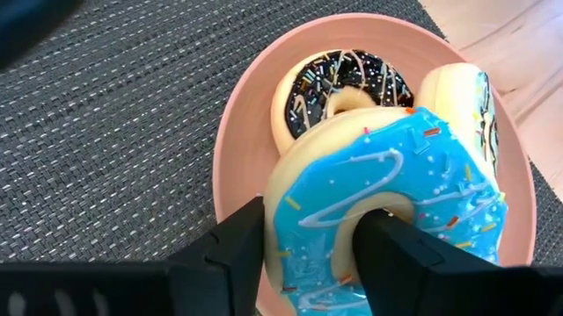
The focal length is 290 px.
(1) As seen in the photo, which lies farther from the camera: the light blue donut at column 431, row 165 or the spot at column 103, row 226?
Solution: spot at column 103, row 226
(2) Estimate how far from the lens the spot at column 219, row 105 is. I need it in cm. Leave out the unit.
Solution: 16.1
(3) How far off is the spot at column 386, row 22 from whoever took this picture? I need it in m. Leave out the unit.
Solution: 0.169
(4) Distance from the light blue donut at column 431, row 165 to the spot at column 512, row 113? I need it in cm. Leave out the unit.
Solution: 20.3
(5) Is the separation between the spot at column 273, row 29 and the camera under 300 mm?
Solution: Yep
